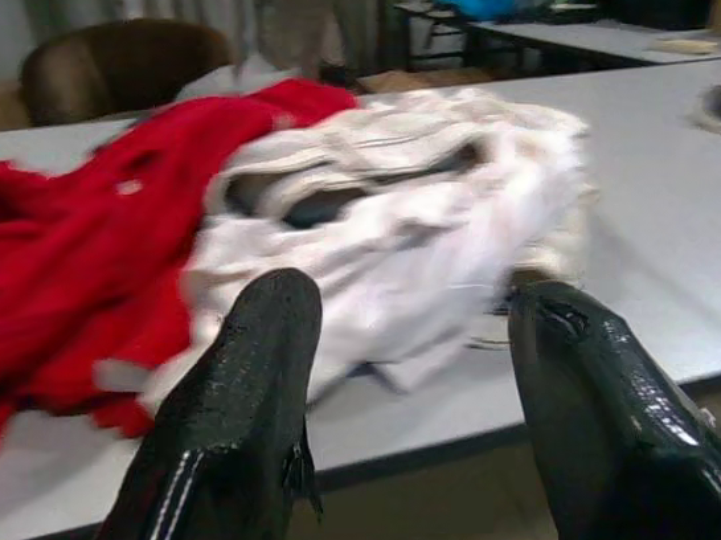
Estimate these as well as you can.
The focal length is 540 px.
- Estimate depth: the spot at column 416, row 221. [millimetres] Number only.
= 282
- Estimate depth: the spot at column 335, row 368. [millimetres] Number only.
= 243
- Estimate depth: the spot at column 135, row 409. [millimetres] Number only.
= 257
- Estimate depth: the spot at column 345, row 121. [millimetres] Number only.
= 422
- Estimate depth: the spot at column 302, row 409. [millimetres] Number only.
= 85
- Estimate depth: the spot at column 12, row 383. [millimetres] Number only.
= 258
